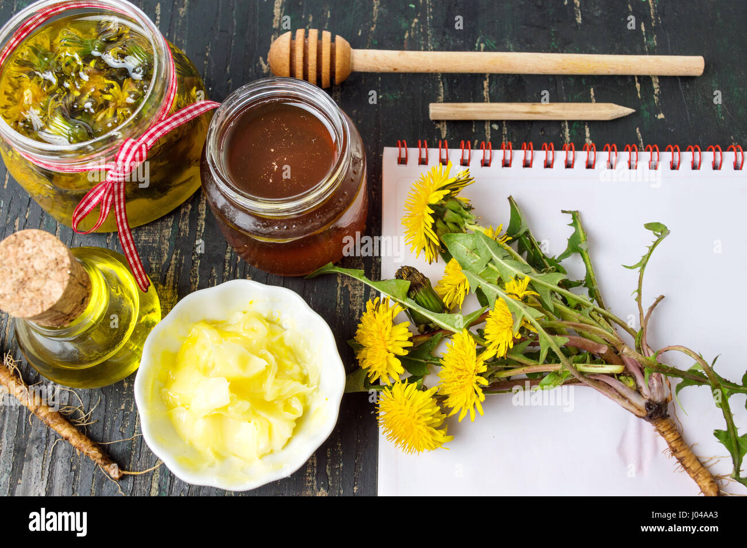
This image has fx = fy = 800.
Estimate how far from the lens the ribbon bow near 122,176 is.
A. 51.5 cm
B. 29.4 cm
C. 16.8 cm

B

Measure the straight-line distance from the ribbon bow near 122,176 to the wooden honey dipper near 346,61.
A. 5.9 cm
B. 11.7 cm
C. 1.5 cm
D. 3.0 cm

B

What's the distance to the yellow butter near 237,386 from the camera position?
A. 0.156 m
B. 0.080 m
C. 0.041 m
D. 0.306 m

D

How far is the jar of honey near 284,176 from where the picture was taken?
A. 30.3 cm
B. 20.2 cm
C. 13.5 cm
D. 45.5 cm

A

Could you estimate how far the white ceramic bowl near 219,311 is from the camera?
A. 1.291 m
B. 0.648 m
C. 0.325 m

C

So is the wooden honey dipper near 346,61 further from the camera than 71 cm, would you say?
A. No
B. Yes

A

